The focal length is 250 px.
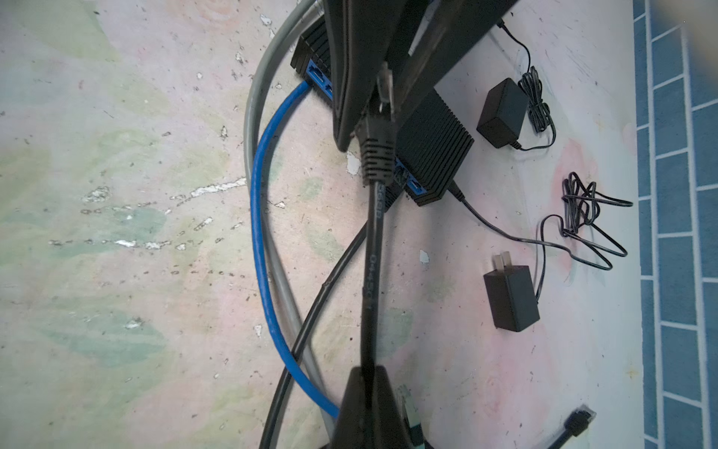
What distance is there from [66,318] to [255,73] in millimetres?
165

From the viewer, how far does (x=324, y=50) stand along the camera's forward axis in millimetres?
164

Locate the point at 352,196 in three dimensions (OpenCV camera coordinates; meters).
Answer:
(-0.010, -0.028, 0.197)

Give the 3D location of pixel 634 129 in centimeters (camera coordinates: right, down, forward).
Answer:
(44.9, -16.7, 42.2)

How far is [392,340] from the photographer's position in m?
0.200

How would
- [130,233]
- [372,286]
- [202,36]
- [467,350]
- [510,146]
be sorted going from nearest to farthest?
1. [372,286]
2. [130,233]
3. [202,36]
4. [467,350]
5. [510,146]

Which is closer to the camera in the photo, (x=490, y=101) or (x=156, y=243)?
(x=156, y=243)

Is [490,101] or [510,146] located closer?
[490,101]

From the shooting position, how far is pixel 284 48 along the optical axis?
0.185 m

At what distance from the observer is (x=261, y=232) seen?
0.155m

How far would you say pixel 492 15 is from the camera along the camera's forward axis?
0.066m

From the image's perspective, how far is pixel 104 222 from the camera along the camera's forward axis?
135 millimetres

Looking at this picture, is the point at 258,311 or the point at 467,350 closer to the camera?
the point at 258,311

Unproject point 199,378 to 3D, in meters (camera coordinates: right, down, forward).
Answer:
(-0.097, 0.078, 0.147)

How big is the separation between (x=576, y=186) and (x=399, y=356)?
0.304 m

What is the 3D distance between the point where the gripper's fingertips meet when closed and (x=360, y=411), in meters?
0.025

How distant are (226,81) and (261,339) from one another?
0.160 meters

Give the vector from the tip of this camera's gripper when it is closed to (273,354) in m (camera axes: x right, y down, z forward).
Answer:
(-0.059, 0.022, 0.070)

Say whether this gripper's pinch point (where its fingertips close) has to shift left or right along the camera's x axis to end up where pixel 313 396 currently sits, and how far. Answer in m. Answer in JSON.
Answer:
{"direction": "left", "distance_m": 0.031}

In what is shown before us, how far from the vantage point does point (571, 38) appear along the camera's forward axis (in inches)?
14.16

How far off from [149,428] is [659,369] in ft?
1.995

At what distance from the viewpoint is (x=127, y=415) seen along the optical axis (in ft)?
0.435

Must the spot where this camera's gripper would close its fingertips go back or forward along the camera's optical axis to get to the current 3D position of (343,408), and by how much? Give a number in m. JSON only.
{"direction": "back", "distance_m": 0.023}

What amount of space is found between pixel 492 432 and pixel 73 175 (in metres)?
0.353

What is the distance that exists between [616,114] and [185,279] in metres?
0.599

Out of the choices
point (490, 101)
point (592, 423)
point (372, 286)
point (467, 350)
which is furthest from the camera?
point (592, 423)

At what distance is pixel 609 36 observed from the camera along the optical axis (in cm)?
41.2
